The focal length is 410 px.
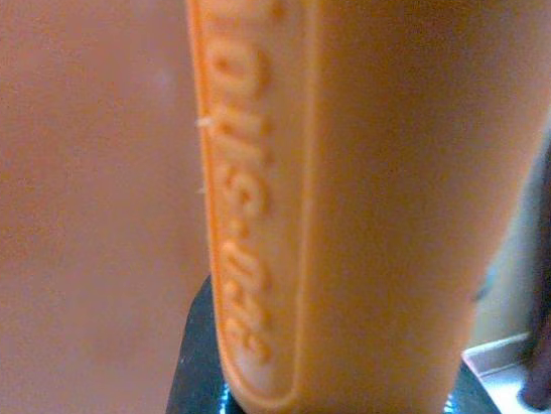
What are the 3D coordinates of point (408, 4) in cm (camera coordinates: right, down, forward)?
(1.3, -1.9, 3.9)

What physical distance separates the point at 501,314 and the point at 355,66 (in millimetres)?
962

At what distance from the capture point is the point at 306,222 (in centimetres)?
5.3

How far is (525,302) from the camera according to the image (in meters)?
0.835

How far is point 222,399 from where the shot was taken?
0.065 m

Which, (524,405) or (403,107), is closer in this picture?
(403,107)

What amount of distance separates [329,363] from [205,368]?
0.021 metres

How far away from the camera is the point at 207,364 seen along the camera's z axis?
2.72 inches

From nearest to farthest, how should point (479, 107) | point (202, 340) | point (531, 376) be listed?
1. point (479, 107)
2. point (202, 340)
3. point (531, 376)

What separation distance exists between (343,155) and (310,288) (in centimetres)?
2.0

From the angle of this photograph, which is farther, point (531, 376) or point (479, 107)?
point (531, 376)

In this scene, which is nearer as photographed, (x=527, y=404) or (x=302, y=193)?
(x=302, y=193)

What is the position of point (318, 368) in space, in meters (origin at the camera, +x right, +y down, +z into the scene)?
(0.006, 0.024, 0.062)

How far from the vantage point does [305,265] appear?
0.056 m

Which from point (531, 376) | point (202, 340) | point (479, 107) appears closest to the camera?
point (479, 107)

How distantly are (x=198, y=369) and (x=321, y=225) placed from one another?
1.35 inches

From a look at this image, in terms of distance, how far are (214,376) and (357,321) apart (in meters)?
0.026

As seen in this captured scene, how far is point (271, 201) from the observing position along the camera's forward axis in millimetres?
54

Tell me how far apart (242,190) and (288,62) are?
0.018 meters

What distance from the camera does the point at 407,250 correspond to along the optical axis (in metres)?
0.052

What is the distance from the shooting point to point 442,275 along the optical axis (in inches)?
2.11

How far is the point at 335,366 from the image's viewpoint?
6.1 cm

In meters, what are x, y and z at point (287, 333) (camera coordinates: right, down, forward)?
(0.002, 0.019, 0.061)
